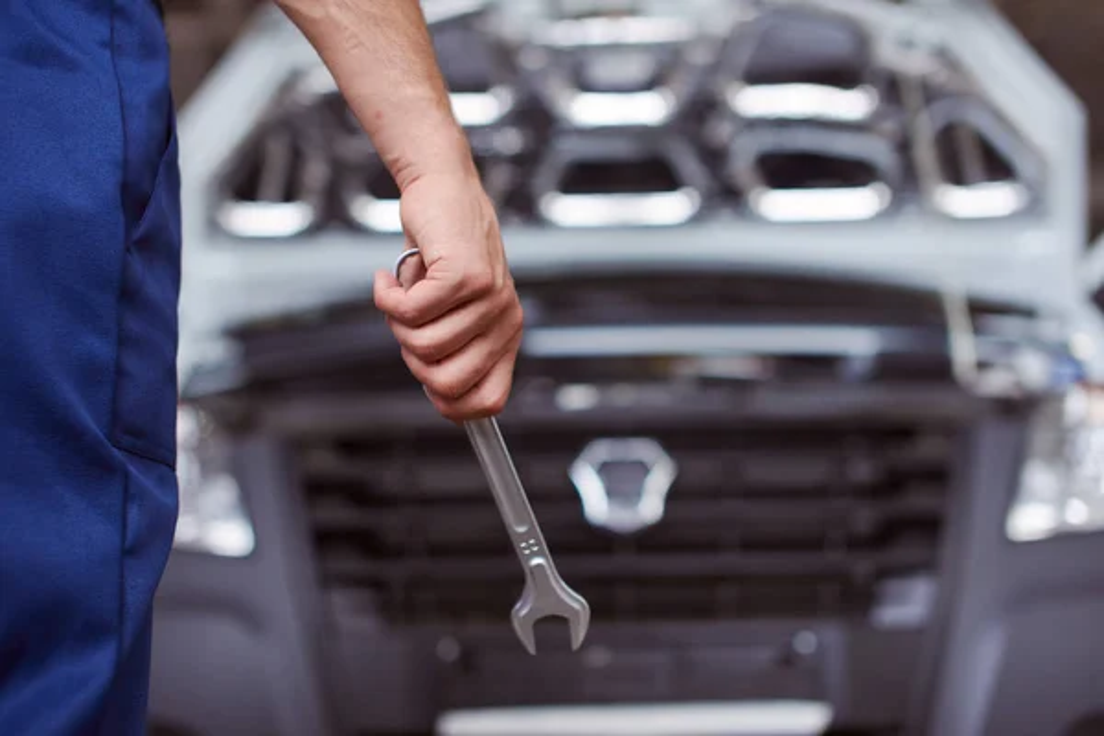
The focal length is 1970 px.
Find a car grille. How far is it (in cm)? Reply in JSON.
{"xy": [725, 422], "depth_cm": 274.7}
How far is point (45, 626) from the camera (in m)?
1.793
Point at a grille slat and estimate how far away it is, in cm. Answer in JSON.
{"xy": [670, 567], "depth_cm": 272.5}
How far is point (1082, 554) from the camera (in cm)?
266.5
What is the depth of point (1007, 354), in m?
2.819
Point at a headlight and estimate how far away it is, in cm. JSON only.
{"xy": [208, 495], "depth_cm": 274.5}
